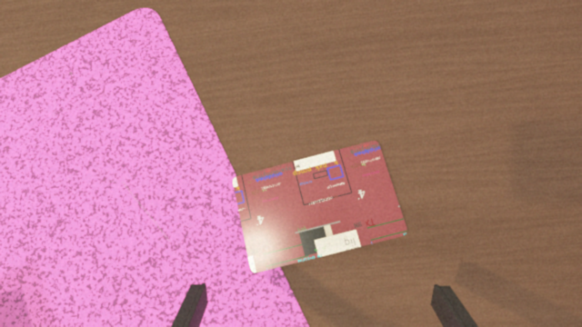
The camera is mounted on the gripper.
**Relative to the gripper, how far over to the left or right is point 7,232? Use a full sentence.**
The side-to-side move that centers the gripper on point 7,232 is 18.1 cm left.

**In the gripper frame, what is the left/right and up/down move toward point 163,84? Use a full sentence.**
To line the gripper up with point 163,84, it should move 9.4 cm left and 7.8 cm up.

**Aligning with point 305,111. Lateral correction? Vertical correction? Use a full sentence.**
Aligning the claw with point 305,111 in the gripper frame takes 0.4 cm left and 6.3 cm up.

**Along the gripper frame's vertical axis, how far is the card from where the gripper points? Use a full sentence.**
Relative to where the jaws point in the wrist view, the card is 1.5 cm up.

